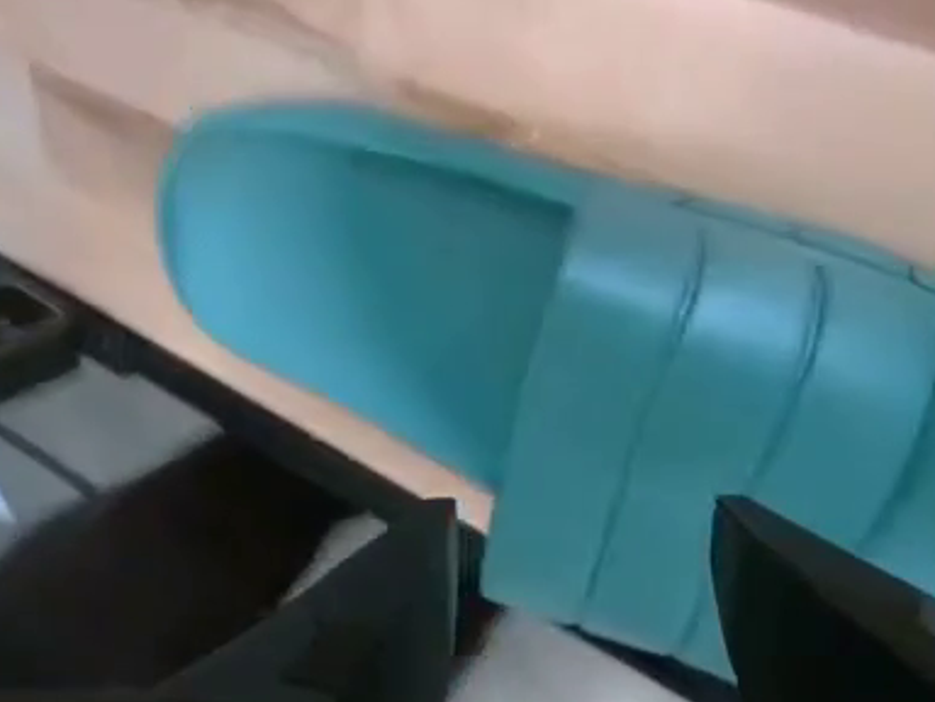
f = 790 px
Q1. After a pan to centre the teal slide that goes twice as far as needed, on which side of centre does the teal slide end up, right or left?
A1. left

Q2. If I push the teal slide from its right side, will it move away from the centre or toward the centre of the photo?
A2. toward the centre

